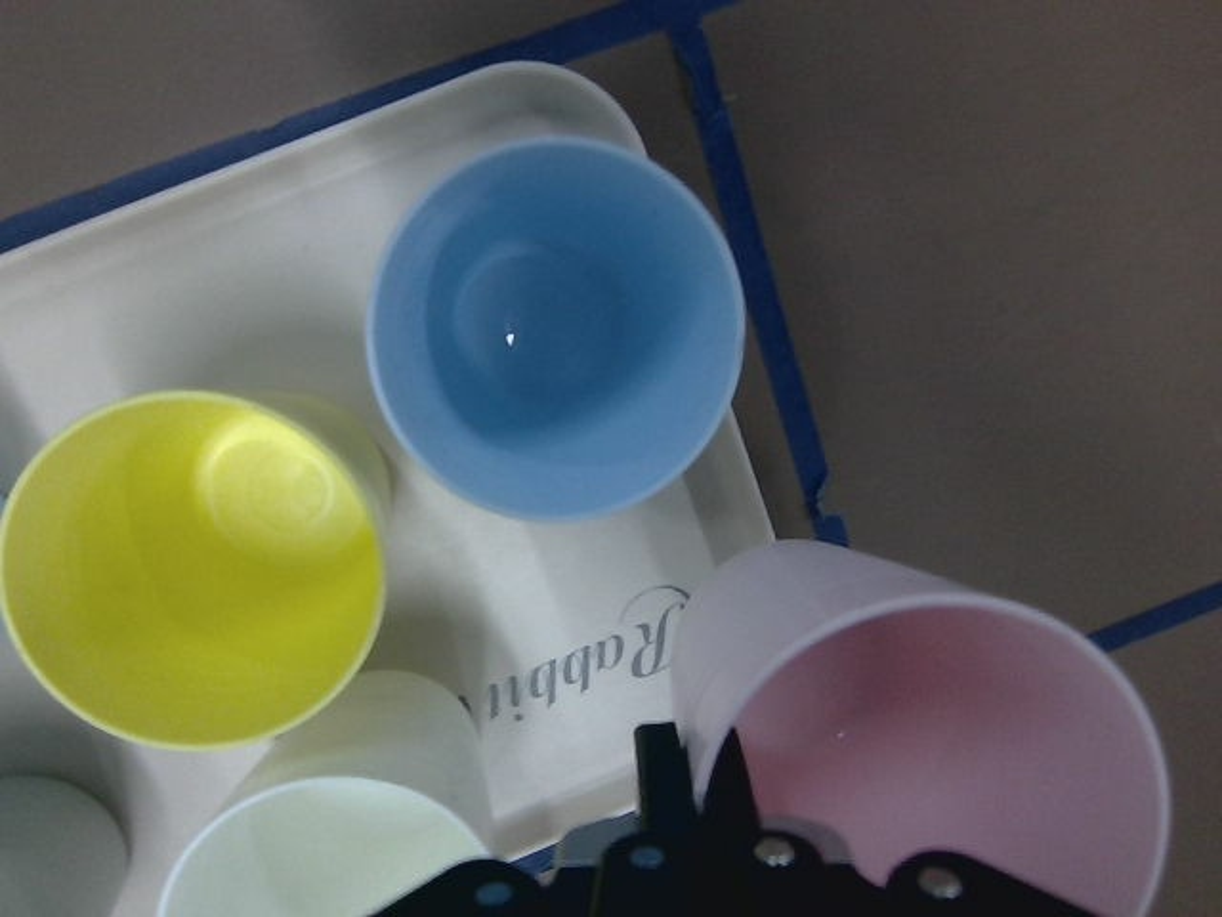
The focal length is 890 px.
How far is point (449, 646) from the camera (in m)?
0.27
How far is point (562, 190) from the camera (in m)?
0.20
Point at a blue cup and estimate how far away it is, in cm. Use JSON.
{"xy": [554, 335], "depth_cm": 25.2}
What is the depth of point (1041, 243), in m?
0.27
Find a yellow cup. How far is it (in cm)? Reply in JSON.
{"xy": [193, 574], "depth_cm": 22.3}
